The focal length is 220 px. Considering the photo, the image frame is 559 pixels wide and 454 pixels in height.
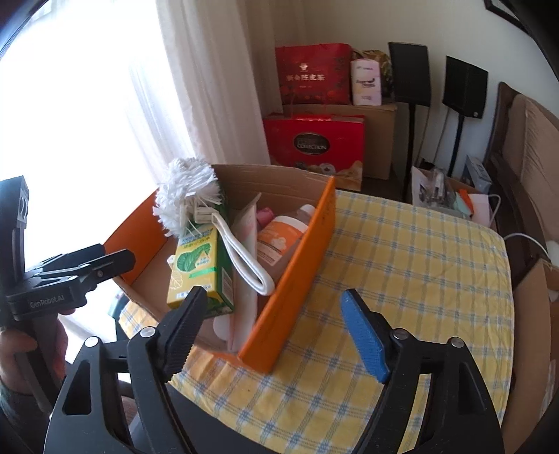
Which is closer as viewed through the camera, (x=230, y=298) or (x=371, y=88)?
(x=230, y=298)

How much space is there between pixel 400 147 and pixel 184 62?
0.878 metres

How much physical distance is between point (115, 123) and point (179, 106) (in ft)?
0.471

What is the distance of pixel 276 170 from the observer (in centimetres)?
31.8

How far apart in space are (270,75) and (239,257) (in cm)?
64.2

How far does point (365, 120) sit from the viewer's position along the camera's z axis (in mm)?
562

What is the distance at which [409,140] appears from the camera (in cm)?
68.0

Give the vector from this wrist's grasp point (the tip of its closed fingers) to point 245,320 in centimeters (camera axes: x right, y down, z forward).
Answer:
(-2.8, 4.7, 6.1)

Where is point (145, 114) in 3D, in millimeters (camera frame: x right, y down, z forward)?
(-263, -240, 333)

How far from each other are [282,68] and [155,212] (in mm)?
596

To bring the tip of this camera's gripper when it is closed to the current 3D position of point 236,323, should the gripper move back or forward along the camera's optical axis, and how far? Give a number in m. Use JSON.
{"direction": "forward", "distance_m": 0.067}

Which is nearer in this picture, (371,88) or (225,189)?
(225,189)

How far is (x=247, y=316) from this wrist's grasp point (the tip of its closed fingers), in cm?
7.9

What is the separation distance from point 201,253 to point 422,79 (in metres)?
0.789

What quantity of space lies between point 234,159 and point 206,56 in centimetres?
29.4

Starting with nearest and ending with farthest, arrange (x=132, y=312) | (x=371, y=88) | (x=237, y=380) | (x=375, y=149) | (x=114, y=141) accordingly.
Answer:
(x=237, y=380) < (x=132, y=312) < (x=114, y=141) < (x=371, y=88) < (x=375, y=149)

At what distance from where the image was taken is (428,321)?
194 mm

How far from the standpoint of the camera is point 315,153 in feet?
2.068

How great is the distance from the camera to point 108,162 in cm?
33.5

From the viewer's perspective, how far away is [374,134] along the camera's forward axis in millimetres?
585

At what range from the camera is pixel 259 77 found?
560 millimetres

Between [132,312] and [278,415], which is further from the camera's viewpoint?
[132,312]

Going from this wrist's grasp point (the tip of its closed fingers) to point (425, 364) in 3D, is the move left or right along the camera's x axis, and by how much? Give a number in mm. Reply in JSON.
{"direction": "right", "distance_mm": 53}

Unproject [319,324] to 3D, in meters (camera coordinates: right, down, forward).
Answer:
(0.053, 0.107, 0.228)

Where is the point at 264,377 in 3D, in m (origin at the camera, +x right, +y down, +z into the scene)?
(-0.010, 0.156, 0.192)

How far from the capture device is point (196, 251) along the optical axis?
0.217m

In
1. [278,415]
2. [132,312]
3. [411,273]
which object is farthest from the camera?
[132,312]
